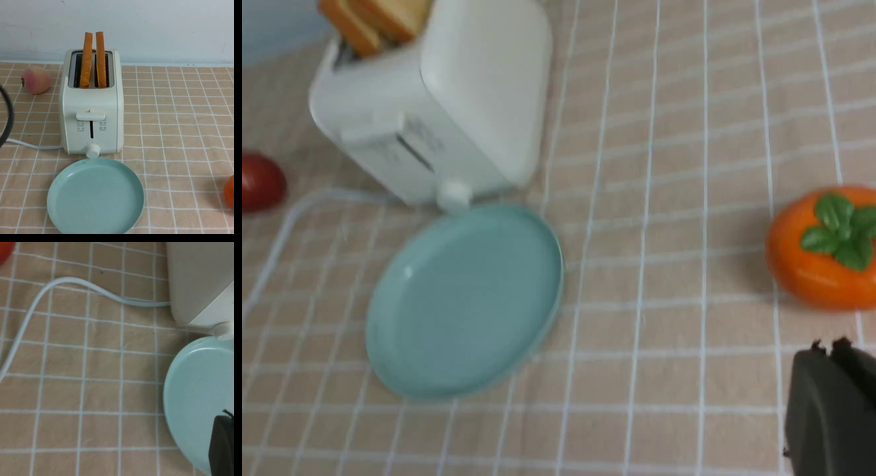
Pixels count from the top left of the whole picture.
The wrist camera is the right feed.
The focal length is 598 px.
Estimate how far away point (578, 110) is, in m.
0.583
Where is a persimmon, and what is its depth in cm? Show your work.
Pixel: (846, 247)
Edges: (847, 186), (847, 309)
Size in pixels = 309 - 186 = 123 px
Physical size ≈ 7.3 cm
Depth = focal length · physical size / size in pixels = 598 · 7.3 / 123 = 35.5 cm
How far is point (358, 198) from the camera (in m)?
0.646
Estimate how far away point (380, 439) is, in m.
0.478
